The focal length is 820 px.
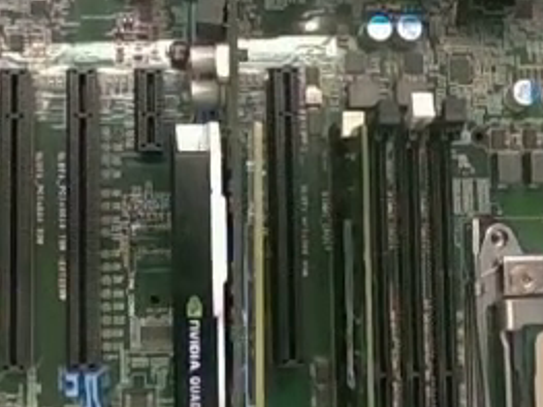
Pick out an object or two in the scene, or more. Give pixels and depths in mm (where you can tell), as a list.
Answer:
- black labelled card (197,308): 181 mm
- ram (259,327)

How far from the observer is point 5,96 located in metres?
0.236

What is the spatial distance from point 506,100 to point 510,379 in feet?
0.282

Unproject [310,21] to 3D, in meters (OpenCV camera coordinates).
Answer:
(0.012, -0.057, 0.259)

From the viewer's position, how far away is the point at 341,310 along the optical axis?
0.254 meters

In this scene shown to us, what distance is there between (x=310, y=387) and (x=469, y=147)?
0.090m

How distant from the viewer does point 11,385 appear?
9.53 inches

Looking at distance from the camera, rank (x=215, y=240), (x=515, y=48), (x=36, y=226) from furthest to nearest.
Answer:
(x=515, y=48) → (x=36, y=226) → (x=215, y=240)

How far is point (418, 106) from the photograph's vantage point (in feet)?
0.795

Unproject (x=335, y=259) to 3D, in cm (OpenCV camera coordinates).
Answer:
(1.9, 1.7, 25.5)

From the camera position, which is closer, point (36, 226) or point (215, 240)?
point (215, 240)

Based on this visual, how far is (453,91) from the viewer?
26.3 centimetres

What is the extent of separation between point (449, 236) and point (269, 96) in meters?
0.070

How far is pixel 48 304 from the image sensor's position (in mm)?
244

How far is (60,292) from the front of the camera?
0.801 ft

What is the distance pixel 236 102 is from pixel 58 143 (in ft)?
0.275

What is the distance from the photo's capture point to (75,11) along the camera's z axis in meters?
0.250
